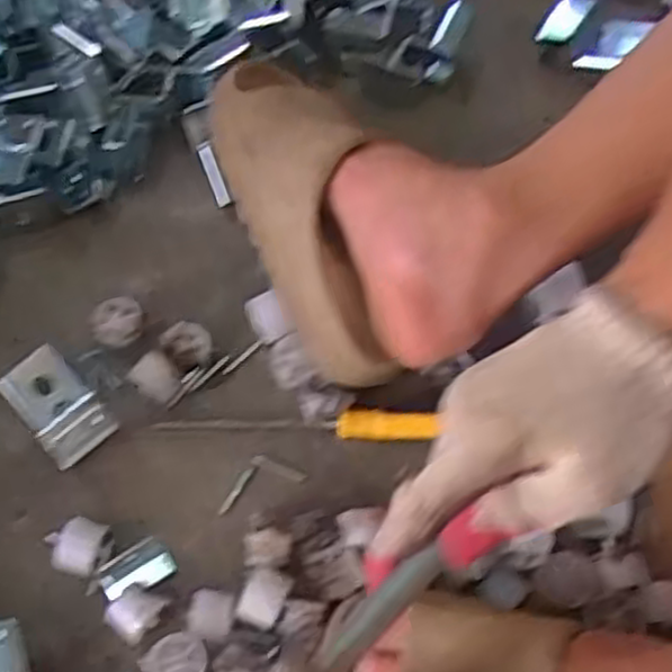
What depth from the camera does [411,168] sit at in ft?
1.803

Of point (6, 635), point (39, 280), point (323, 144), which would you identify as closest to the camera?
point (6, 635)

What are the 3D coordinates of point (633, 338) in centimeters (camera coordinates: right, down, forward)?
(11.6, 0.3, 35.6)

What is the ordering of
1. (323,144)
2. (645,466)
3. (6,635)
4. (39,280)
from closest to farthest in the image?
(645,466) → (6,635) → (323,144) → (39,280)

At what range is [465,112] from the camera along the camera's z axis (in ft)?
2.378

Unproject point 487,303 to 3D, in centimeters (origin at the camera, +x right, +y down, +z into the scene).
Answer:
(8.9, -1.7, 53.5)

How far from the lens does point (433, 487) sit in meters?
0.357

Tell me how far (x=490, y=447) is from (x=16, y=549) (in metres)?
0.357

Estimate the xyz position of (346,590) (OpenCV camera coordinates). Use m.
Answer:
(0.006, 0.163, 0.524)

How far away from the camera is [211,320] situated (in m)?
0.649

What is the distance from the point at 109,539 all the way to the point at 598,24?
0.565m

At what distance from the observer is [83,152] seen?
646mm

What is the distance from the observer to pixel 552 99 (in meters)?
0.736

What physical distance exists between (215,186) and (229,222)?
0.108ft

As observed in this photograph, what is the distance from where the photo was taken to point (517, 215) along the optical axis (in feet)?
1.733

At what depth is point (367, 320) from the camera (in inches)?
22.70

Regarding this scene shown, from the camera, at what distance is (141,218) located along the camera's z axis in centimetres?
65.7

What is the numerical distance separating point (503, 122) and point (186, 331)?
1.038 feet

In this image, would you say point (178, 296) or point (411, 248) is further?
point (178, 296)

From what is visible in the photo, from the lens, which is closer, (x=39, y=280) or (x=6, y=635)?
(x=6, y=635)

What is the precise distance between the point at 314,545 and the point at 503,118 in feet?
1.279

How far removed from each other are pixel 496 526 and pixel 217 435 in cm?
27.2
